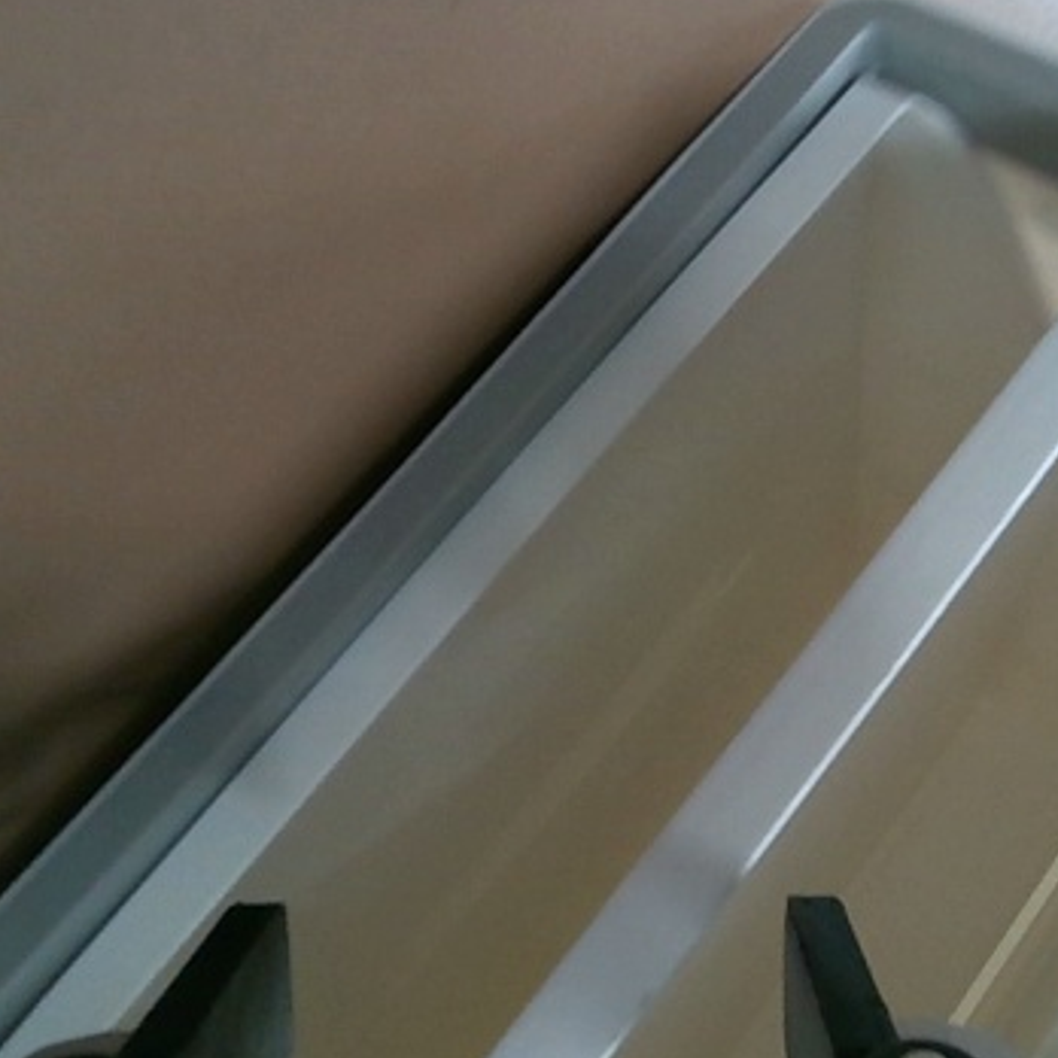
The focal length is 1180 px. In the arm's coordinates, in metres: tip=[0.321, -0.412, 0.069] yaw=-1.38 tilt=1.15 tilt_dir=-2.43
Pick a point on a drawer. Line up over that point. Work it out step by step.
Drawer: pixel (636, 643)
Going straight down, the gripper lands at: (224, 652)
Offset right in the picture ~ 0.062 m
Offset up in the picture ~ -0.045 m
Picture right, in the arm's axes = (cos(yaw), sin(yaw)) = (cos(-1.38), sin(-1.38)) = (0.190, -0.982)
Picture up, in the arm's axes = (-sin(yaw), cos(yaw)) = (0.982, 0.190)
Move = offset right * picture right + offset up * picture up = 0.062 * (0.190, -0.982) + (-0.045) * (0.982, 0.190) = (-0.032, -0.069) m
Target = tip + move = (0.321, -0.412) + (-0.032, -0.069) = (0.289, -0.481) m
Length of the move = sqrt((-0.032)**2 + (-0.069)**2) = 0.076 m
Lined up before the move (within 0.02 m)? 0.076 >= 0.02, so no
